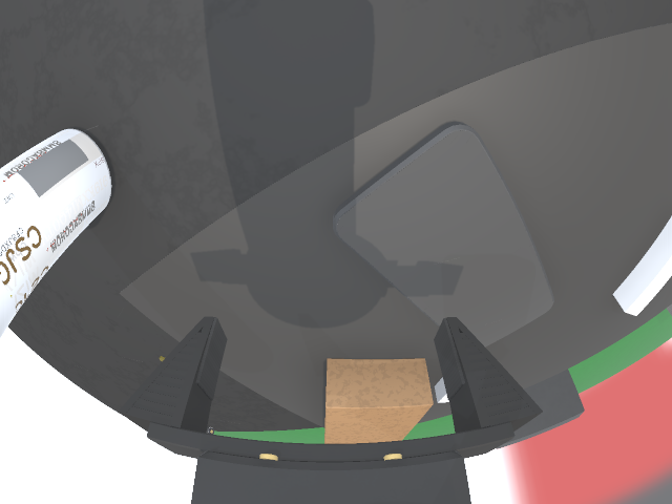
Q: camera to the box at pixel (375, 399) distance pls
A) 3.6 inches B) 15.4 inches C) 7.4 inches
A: C
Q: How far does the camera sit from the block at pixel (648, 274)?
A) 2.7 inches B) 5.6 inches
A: B
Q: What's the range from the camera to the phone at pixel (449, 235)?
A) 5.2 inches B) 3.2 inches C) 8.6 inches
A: A
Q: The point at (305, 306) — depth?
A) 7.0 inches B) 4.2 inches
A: A
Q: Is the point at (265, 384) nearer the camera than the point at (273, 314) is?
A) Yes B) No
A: B
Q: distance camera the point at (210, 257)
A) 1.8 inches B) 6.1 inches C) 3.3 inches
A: B
